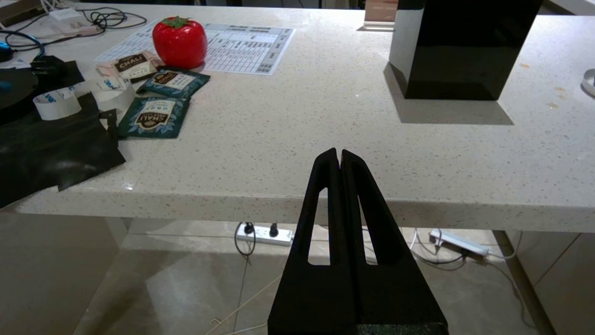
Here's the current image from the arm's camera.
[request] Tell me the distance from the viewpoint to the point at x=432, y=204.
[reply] 31.4 centimeters
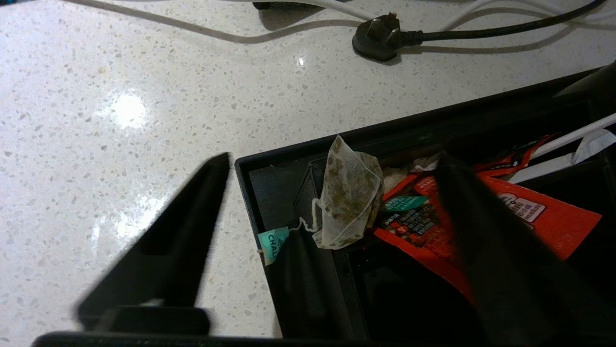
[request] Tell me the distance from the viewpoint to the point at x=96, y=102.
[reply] 21.6 centimeters
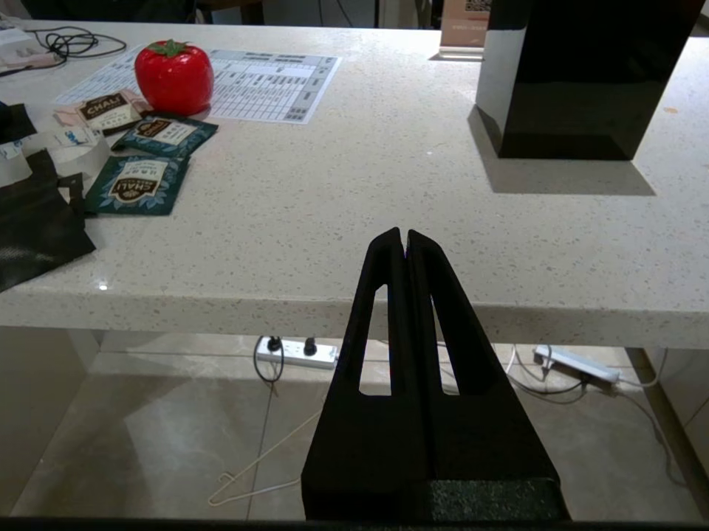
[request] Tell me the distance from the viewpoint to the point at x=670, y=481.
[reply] 110.2 centimeters
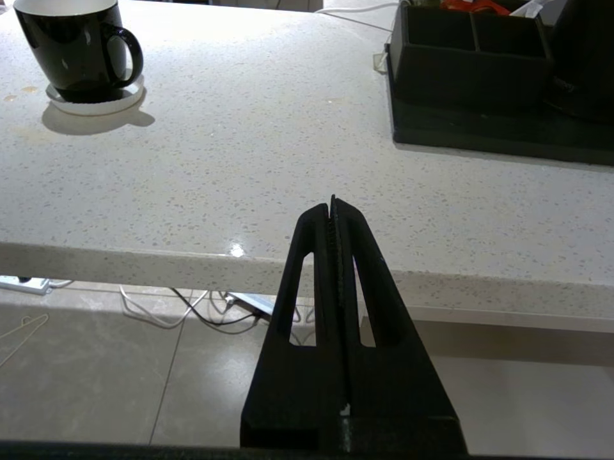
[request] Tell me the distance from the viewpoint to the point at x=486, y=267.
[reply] 29.4 centimeters
